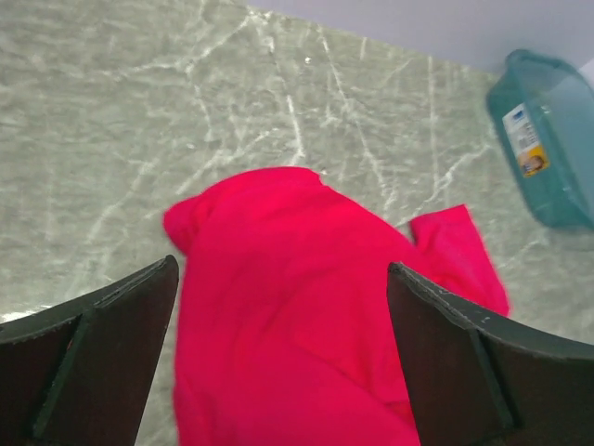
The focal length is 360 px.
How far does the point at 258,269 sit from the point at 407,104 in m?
0.409

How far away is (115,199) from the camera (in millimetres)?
381

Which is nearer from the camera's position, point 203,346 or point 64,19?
point 203,346

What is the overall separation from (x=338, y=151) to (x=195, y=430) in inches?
15.06

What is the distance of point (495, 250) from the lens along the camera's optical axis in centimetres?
57.1

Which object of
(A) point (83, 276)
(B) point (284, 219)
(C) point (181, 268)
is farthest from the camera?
(B) point (284, 219)

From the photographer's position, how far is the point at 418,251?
1.601ft

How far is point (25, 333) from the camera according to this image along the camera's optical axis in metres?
0.073

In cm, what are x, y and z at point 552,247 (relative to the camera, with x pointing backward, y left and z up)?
(-63.0, -45.0, -3.9)

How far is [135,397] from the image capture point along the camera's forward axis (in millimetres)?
112

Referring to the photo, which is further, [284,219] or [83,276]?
[284,219]

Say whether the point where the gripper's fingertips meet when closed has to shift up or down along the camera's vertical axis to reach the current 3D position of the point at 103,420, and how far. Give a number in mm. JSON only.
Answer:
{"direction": "down", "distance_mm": 33}

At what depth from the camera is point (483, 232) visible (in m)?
0.576

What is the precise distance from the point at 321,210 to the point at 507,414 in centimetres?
38.3

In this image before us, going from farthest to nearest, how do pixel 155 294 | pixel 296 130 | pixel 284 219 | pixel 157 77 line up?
pixel 296 130 → pixel 157 77 → pixel 284 219 → pixel 155 294

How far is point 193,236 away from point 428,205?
1.153 feet

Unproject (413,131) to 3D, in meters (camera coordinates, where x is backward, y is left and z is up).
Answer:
(-0.600, -0.195, 0.156)

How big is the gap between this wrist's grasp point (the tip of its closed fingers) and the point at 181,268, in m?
0.261

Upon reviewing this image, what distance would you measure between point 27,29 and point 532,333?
55.1 cm

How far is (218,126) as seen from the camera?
462 mm

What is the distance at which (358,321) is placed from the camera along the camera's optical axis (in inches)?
16.77

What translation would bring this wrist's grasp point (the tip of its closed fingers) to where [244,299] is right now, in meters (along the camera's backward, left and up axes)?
(-0.241, 0.049, -0.062)

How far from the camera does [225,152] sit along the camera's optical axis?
17.81 inches

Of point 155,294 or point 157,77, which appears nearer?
point 155,294

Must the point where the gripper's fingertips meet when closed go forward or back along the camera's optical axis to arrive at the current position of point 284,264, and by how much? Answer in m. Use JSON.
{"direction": "forward", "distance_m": 0.265}

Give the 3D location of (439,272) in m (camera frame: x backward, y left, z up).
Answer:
(-0.471, -0.187, -0.061)
